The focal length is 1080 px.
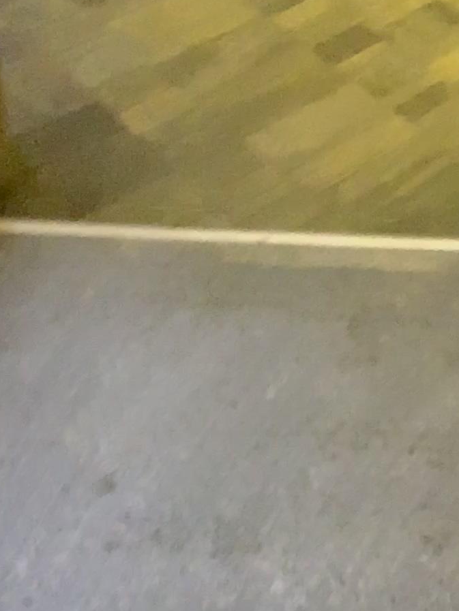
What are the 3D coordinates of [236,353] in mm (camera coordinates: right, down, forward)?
(19, 132, 2984)

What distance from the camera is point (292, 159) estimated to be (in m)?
4.27

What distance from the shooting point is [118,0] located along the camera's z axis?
4934 mm

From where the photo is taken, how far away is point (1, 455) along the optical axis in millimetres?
2463

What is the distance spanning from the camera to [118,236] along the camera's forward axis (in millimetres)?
3773

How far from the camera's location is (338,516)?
223 cm

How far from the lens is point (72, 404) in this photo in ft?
8.85

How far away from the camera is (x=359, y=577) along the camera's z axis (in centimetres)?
205

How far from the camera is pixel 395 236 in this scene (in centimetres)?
397

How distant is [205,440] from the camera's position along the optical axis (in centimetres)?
253

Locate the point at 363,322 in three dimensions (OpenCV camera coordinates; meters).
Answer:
(0.40, 0.05, 3.19)

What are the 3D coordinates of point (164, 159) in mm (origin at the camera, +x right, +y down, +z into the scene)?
(-249, -565, 4232)
